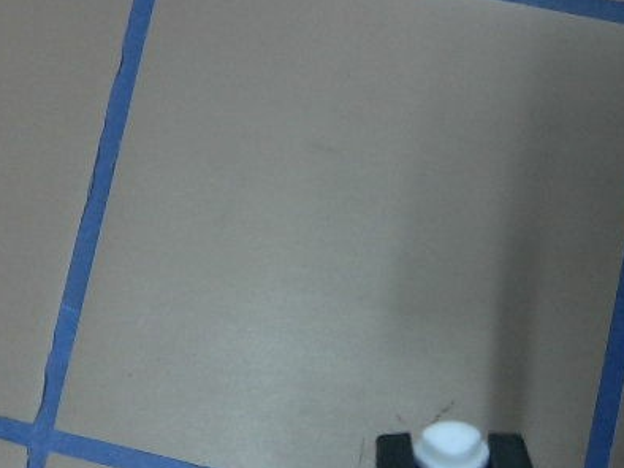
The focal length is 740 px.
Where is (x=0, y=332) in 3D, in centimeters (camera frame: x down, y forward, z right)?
(4.6, 36.7, -14.4)

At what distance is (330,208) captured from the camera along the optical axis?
34.1 centimetres

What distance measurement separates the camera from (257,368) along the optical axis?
13.64 inches

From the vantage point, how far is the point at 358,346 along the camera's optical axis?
33.8 cm

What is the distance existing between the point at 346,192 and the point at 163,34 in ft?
0.37

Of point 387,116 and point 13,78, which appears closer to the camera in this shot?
point 387,116

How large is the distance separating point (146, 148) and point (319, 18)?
0.10 metres

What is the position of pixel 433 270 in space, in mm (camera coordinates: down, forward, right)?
(17, 332, 55)

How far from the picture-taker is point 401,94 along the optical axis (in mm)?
335

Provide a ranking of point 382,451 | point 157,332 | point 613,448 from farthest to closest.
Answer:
point 157,332
point 613,448
point 382,451

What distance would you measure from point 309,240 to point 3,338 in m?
0.15

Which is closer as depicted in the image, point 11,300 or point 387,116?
point 387,116

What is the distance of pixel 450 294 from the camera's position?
33.1cm

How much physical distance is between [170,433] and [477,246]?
0.541 ft

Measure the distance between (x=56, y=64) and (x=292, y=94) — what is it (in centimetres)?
11.3

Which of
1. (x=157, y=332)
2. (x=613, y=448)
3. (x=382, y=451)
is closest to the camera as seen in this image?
(x=382, y=451)

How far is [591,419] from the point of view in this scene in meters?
0.32

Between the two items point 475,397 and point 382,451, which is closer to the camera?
point 382,451

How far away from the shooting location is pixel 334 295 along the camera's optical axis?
0.34 meters

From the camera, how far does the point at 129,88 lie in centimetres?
35.6

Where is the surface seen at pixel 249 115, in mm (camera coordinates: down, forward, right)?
(-55, 347, -28)

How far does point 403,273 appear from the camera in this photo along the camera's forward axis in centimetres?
33.5

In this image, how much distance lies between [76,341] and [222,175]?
0.10 metres
